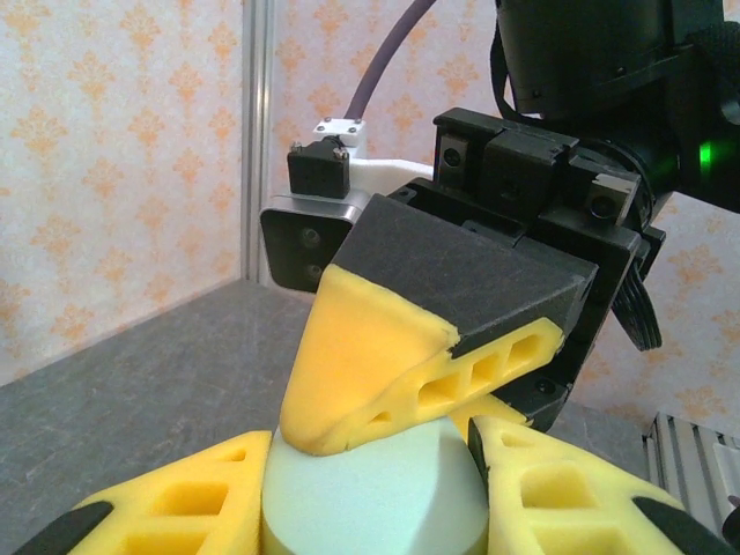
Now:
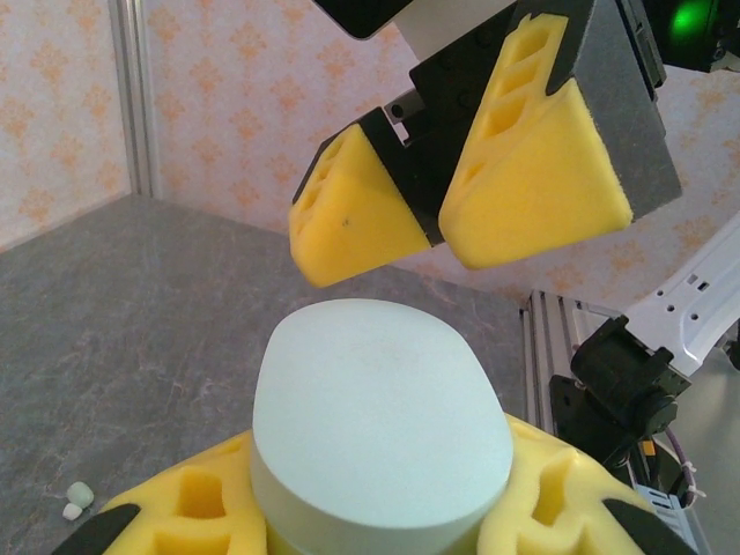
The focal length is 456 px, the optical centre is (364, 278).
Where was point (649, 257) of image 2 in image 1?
out of view
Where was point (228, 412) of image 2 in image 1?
hidden
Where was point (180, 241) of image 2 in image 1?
[279, 329]
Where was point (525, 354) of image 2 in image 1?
hidden
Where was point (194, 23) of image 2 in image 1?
[312, 130]
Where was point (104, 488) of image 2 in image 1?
out of view
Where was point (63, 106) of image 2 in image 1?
[193, 202]
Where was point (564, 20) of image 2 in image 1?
moved
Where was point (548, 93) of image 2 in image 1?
moved
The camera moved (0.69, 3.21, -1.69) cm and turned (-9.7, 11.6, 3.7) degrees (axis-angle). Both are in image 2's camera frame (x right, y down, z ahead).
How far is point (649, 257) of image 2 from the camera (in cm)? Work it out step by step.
In image 1: out of view, so can't triangulate
Depth ≈ 68.1 cm
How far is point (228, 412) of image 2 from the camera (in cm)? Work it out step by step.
In image 1: hidden, so can't triangulate
Depth ≈ 44.9 cm
